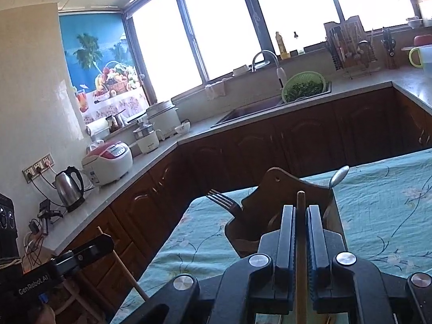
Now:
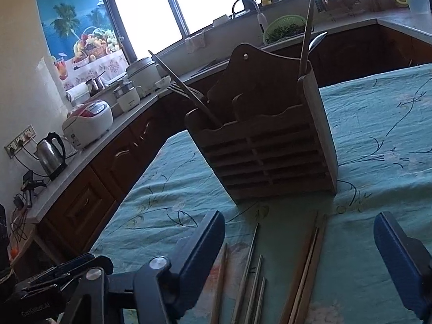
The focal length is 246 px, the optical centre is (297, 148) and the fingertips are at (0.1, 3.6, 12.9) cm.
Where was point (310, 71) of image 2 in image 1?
[332, 200]
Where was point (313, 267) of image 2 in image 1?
out of view
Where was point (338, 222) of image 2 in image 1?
[346, 314]
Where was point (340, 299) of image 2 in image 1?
out of view
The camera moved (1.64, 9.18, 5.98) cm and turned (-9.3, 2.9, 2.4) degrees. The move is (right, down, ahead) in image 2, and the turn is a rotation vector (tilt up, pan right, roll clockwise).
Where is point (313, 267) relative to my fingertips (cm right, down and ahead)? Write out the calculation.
Match in image 1: out of view, so can't triangulate
Depth by eye ≈ 19.5 cm
Right of the camera ≈ 1.4 cm
Down from the camera ≈ 10.3 cm
Offset = (right, down, depth) - fingertips = (1.4, 10.3, 19.5) - (0.1, 3.6, 12.9) = (1.3, 6.7, 6.6) cm
Would the fingertips close on that exact spot? no
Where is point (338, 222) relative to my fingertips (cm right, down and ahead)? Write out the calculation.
Match in image 1: (346, 314)
Lens distortion: too large to triangulate
Depth by eye ≈ 22.8 cm
Right of the camera ≈ 4.0 cm
Down from the camera ≈ 7.2 cm
Offset = (right, down, depth) - fingertips = (4.0, 7.2, 22.8) - (0.1, 3.6, 12.9) = (3.9, 3.6, 9.9) cm
Would the fingertips close on that exact spot? no
